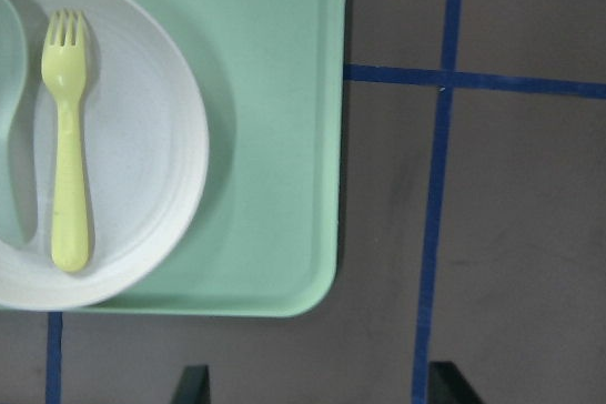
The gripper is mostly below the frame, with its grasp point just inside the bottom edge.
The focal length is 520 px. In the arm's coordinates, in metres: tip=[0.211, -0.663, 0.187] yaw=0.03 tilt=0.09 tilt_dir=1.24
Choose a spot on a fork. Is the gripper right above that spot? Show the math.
Fork: pixel (66, 40)
Going straight down, the gripper lands at: (291, 287)
Error right in the picture ≈ -0.134 m
Error up in the picture ≈ 0.156 m
Picture right, in the arm's axes = (cos(yaw), sin(yaw)) = (cos(0.03), sin(0.03)) = (1.000, 0.030)
Picture up, in the arm's axes = (-sin(yaw), cos(yaw)) = (-0.030, 1.000)
Move = error right × picture right + error up × picture up = -0.134 × (1.000, 0.030) + 0.156 × (-0.030, 1.000) = (-0.139, 0.152) m
New position = tip + move = (0.211, -0.663) + (-0.139, 0.152) = (0.072, -0.511) m
Length of the move = √((-0.139)² + 0.152²) = 0.206 m
Lined up (within 0.02 m)? 0.206 ≥ 0.02, so no
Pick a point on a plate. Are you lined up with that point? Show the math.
Plate: pixel (147, 142)
Going straight down, the gripper lands at: (291, 287)
Error right in the picture ≈ -0.089 m
Error up in the picture ≈ 0.095 m
Picture right, in the arm's axes = (cos(yaw), sin(yaw)) = (cos(0.03), sin(0.03)) = (1.000, 0.030)
Picture up, in the arm's axes = (-sin(yaw), cos(yaw)) = (-0.030, 1.000)
Move = error right × picture right + error up × picture up = -0.089 × (1.000, 0.030) + 0.095 × (-0.030, 1.000) = (-0.092, 0.092) m
New position = tip + move = (0.211, -0.663) + (-0.092, 0.092) = (0.119, -0.571) m
Length of the move = √((-0.092)² + 0.092²) = 0.130 m
Lined up (within 0.02 m)? 0.130 ≥ 0.02, so no
